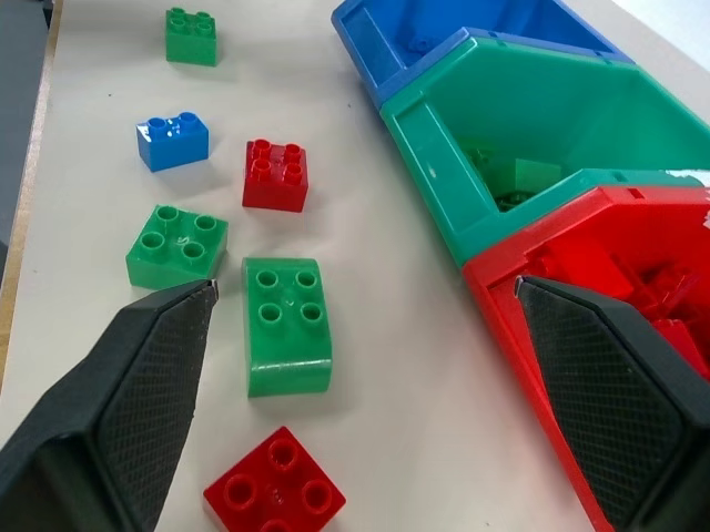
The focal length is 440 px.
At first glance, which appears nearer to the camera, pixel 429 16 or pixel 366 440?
pixel 366 440

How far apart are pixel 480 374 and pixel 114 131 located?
0.787 feet

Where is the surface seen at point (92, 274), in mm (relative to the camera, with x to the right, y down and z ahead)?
(-113, 4, 192)

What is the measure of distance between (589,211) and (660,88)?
161mm

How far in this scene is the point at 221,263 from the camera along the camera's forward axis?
212mm

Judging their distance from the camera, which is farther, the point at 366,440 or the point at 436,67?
the point at 436,67

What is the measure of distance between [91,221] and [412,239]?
163mm

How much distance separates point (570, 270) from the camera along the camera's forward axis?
0.603 feet

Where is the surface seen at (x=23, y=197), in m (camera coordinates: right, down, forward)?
(-0.155, -0.032, 0.207)

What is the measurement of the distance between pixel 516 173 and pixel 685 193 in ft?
0.280

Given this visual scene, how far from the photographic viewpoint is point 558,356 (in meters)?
0.086

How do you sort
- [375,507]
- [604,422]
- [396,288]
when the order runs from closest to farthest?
[604,422] < [375,507] < [396,288]

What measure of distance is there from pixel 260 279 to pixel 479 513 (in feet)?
0.411

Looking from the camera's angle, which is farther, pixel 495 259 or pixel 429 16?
pixel 429 16

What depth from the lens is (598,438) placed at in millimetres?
72

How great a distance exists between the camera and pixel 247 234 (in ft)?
0.746

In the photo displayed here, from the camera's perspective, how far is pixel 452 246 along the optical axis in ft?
0.747

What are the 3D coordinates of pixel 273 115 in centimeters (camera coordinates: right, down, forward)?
(-5.1, -10.1, 29.5)

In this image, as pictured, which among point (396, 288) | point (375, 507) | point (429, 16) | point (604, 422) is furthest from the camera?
point (429, 16)

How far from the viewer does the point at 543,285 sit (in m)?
0.095

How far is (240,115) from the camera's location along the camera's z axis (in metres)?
0.288

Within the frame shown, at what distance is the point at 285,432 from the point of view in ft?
0.490

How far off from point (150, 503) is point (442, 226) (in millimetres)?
194
